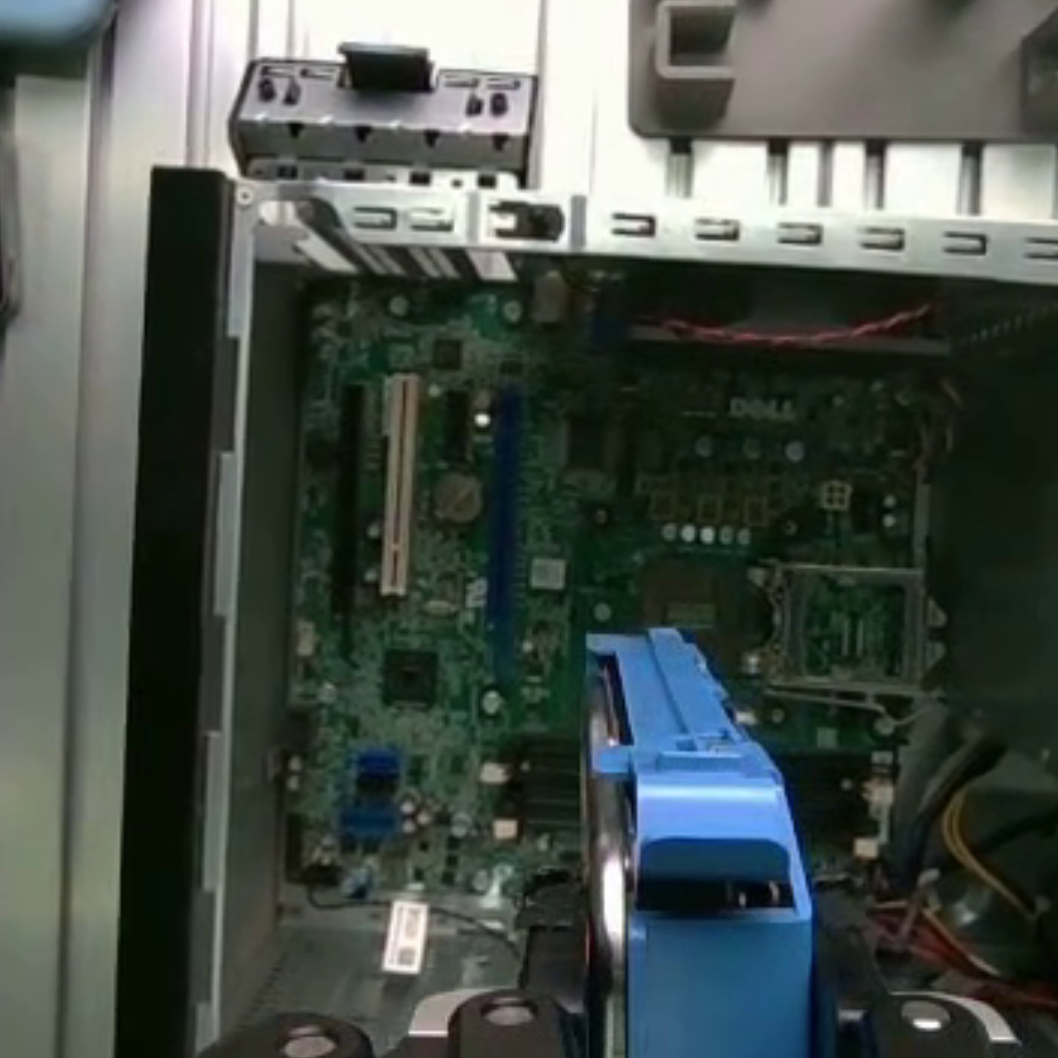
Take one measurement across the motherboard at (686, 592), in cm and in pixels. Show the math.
Actual size ≈ 24.6 cm
Endpoints: (297, 576), (930, 603)
Size in pixels = sqrt((930 - 297)^2 + (603 - 576)^2) = 634 px
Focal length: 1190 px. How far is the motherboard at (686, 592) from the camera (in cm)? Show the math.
Depth = focal length * actual size / size in pixels = 1190 * 24.6 / 634 = 46.2 cm
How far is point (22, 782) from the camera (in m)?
0.492
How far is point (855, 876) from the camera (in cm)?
47.0
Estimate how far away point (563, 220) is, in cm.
31.3
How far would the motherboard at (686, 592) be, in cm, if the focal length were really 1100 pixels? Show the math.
Depth = focal length * actual size / size in pixels = 1100 * 24.6 / 634 = 42.7 cm
